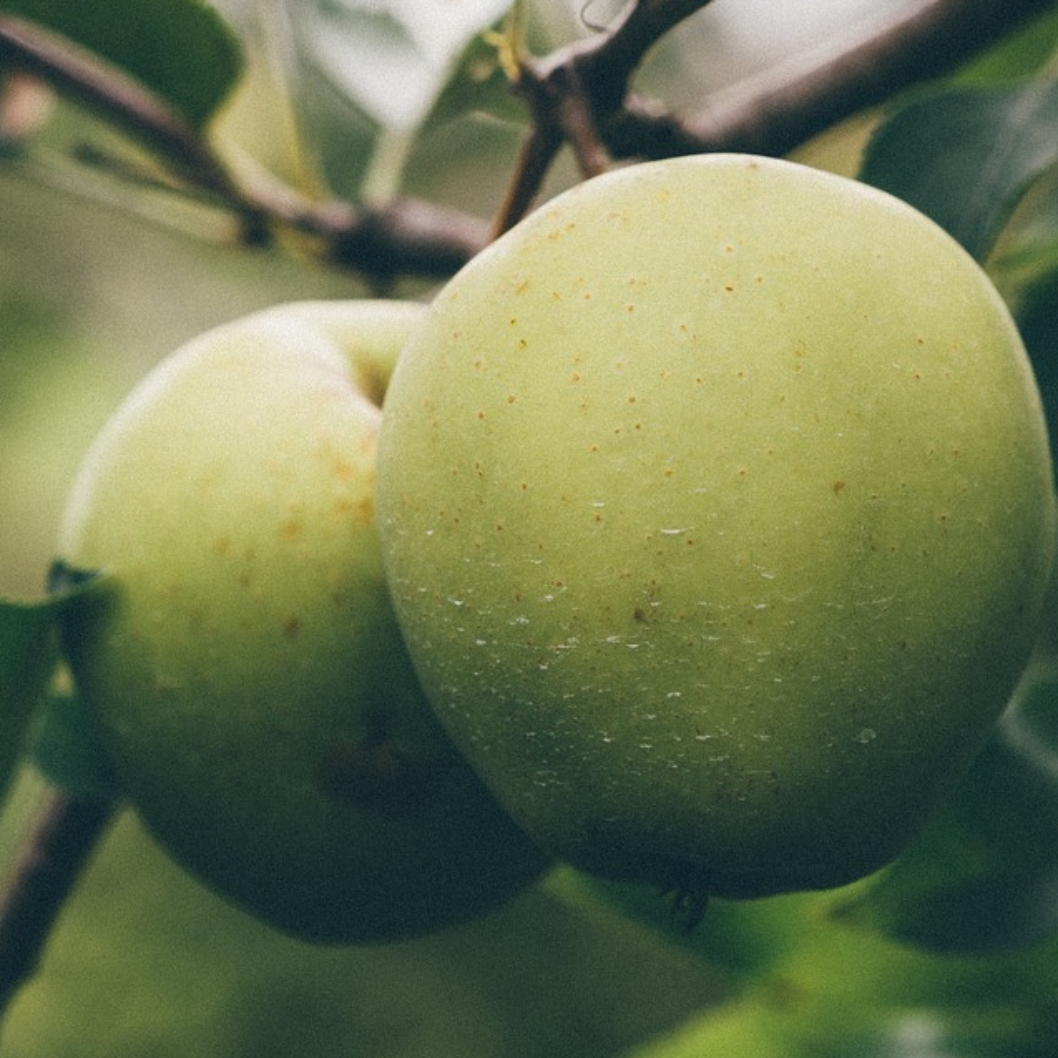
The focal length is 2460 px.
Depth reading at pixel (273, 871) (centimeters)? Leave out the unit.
26.5
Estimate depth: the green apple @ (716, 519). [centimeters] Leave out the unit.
21.8
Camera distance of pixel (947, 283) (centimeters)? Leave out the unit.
23.0
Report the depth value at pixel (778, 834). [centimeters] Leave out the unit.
22.3
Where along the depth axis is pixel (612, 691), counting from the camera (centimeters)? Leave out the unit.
22.1
